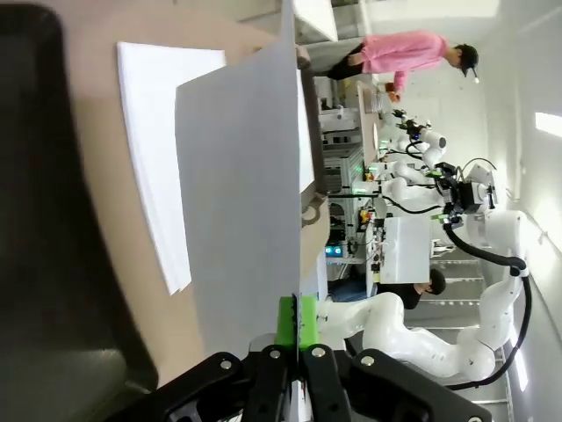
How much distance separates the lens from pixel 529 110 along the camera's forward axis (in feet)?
8.56

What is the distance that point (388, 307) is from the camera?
2.904ft

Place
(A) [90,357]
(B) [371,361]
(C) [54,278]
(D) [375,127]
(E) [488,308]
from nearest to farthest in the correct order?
(B) [371,361] → (C) [54,278] → (A) [90,357] → (E) [488,308] → (D) [375,127]

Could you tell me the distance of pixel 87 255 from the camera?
9.60 inches

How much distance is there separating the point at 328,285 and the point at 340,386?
2.75 m

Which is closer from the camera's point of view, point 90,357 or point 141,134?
point 90,357

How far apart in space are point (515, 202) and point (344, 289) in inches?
106.90

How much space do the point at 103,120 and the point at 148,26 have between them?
0.14 metres

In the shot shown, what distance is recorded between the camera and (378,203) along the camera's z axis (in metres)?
2.73

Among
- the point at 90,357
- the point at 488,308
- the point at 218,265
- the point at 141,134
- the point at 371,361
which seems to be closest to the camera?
the point at 371,361

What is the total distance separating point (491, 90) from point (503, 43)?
983mm

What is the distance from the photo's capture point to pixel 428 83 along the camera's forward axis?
446.0 cm

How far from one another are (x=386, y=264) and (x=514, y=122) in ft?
8.95

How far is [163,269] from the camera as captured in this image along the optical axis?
0.35m

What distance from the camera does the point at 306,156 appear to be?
0.80 m

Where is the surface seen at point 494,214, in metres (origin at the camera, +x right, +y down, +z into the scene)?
(0.542, 0.004, 0.670)

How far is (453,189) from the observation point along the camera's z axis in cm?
64.5

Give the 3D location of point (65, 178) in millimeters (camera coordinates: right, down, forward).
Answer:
(-178, -29, 222)

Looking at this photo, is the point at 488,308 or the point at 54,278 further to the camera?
the point at 488,308

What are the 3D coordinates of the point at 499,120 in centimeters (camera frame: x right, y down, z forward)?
(313.7, -133.0, 362.2)

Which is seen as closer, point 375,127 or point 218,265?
point 218,265

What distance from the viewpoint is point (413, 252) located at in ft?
7.58

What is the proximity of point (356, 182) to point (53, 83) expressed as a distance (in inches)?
90.91
